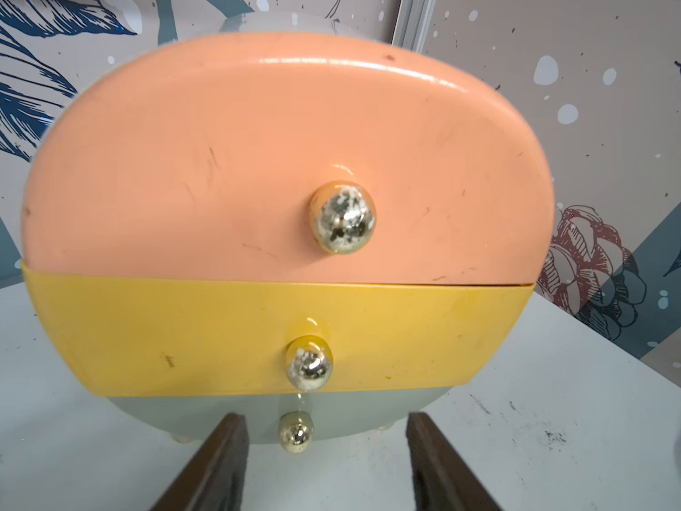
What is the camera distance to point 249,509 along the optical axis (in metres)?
0.208

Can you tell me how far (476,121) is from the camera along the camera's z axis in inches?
3.76

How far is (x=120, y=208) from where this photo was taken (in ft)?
0.301

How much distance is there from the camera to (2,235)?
1.021ft

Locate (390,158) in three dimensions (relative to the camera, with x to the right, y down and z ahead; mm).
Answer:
(16, -28, 96)

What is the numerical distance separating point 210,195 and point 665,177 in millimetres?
510

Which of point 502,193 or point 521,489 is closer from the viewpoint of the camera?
point 502,193

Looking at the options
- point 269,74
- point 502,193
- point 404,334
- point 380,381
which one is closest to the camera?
point 269,74

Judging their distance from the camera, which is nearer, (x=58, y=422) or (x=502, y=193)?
(x=502, y=193)

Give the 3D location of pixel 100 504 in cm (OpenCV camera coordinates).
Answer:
(-15.6, 15.2, 19.4)

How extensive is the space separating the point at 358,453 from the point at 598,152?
17.73 inches

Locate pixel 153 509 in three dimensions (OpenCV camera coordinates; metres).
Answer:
(-0.037, 0.047, 0.060)

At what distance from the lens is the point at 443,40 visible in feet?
1.638

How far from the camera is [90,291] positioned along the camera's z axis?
10.8cm

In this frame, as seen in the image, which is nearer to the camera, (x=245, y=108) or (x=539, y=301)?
(x=245, y=108)

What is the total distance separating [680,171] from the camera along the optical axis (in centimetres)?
36.3

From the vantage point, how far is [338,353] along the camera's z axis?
0.150m

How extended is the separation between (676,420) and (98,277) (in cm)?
50.9

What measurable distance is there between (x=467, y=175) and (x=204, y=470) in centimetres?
10.9

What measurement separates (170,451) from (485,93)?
0.918 feet

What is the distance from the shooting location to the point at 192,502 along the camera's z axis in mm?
62

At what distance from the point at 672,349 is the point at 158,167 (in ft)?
1.991

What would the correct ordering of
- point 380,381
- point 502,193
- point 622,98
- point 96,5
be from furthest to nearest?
1. point 622,98
2. point 96,5
3. point 380,381
4. point 502,193
